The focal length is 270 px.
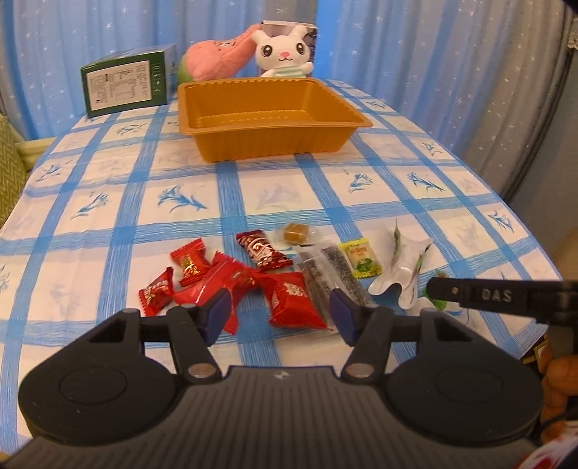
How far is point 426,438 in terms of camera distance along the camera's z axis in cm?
3.5

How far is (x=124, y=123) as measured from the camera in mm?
437

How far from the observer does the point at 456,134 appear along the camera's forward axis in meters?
0.931

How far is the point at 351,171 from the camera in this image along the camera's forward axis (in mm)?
372

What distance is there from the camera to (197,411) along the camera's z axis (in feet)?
0.148

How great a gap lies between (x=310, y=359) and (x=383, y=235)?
0.537 ft

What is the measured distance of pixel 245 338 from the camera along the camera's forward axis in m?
0.189

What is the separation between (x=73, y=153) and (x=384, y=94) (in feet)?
3.079

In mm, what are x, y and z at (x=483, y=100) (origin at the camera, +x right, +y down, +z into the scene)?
(860, -548, 809)

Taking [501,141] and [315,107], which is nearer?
[315,107]

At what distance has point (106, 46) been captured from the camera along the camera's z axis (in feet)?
2.109

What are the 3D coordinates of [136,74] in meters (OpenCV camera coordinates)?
(-0.307, -0.328, 0.443)

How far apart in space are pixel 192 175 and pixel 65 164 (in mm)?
243

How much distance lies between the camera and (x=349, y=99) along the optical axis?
0.633 metres

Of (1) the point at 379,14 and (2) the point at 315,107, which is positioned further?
(1) the point at 379,14

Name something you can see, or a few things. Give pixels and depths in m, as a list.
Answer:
- empty orange tray [269,115]: 0.477 m
- pink plush [217,58]: 0.526 m
- white rabbit plush [284,51]: 0.490 m
- red packet [293,305]: 0.180 m
- green box [126,85]: 0.452 m
- table [108,170]: 0.325 m

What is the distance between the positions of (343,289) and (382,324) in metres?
0.125

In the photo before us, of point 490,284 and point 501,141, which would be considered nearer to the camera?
point 490,284
